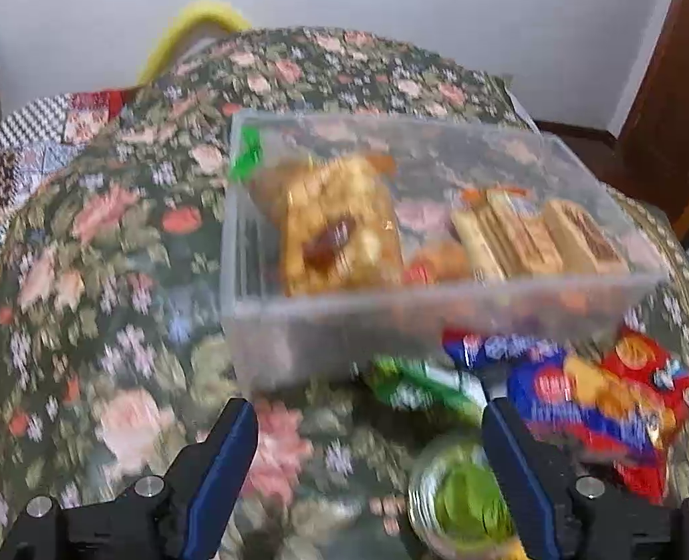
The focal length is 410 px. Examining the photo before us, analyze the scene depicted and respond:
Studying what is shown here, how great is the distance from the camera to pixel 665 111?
1468mm

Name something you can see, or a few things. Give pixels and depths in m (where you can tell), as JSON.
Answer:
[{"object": "small green-topped jar", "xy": [462, 499], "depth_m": 0.140}, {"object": "clear plastic box", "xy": [264, 268]}, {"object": "green wrapper", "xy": [425, 389], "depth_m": 0.161}]

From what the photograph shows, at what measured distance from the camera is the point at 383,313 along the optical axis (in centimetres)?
16.6

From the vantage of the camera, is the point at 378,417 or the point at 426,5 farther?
the point at 426,5

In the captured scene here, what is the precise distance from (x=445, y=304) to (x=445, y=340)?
0.027m

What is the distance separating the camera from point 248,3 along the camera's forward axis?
118.0cm

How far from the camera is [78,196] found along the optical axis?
0.295 meters

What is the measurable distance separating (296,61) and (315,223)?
508 mm

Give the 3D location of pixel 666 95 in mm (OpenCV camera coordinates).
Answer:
(1583, -961, 1429)

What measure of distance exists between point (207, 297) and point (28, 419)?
14.4 centimetres

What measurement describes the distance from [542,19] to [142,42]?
5.353 ft

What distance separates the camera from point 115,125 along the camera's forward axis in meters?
0.497

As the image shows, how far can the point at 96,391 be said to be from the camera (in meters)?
0.186

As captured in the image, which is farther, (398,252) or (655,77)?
(655,77)

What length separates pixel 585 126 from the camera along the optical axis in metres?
1.902

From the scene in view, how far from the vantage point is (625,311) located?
222 mm

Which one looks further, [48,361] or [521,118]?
[521,118]

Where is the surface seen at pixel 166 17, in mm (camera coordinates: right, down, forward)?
(-636, -922, 1126)
